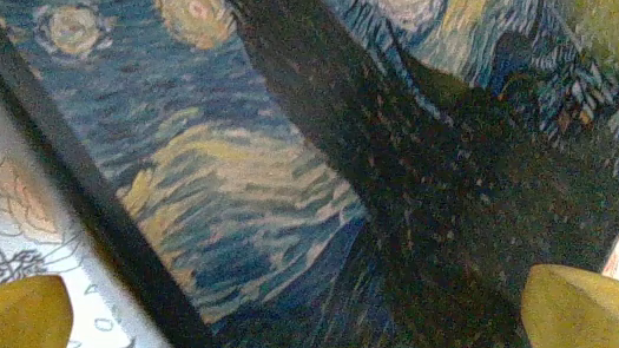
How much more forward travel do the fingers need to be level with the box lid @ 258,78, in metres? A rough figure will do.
roughly 0.01 metres
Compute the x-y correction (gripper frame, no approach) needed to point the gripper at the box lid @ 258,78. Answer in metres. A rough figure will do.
left 0.01 metres and up 0.04 metres
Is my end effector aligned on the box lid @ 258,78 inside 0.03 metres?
nope
